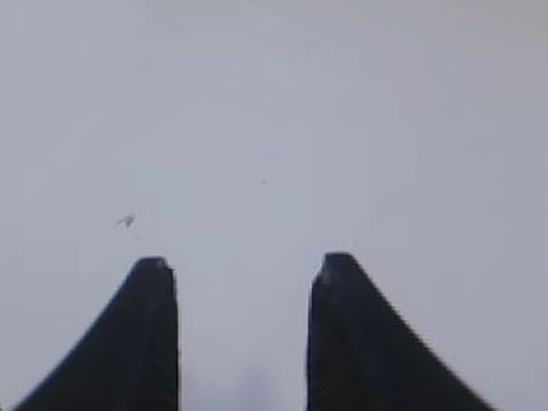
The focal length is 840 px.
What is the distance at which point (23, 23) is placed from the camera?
43.0 centimetres

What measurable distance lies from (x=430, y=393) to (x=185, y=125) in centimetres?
32.1

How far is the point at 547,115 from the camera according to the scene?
0.40 meters

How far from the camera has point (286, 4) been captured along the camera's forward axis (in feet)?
1.43

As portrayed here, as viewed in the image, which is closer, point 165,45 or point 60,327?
point 60,327

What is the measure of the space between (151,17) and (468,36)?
16.4 cm

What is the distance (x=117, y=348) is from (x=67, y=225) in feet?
0.94

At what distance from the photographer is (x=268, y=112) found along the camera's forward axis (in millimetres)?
399

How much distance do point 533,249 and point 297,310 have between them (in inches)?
4.06

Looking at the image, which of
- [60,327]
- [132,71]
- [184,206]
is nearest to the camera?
[60,327]

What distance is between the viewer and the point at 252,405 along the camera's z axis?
1.079 feet

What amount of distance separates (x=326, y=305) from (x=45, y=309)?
266 millimetres

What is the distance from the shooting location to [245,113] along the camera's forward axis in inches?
15.70

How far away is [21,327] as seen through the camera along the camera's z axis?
34.5 centimetres

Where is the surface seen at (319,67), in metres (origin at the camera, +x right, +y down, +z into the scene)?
(0.023, -0.068, 0.413)

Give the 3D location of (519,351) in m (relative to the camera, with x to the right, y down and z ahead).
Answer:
(0.095, 0.056, 0.339)

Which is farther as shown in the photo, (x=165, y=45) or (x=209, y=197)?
(x=165, y=45)

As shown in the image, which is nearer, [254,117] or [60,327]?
[60,327]

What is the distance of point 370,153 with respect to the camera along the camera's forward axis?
38.7 cm

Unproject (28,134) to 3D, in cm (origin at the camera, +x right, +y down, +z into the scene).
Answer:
(-11.6, -3.3, 39.3)

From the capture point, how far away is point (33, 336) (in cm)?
34.3

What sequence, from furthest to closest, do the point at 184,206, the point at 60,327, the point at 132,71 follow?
the point at 132,71 → the point at 184,206 → the point at 60,327

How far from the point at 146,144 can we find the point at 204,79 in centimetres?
4.6
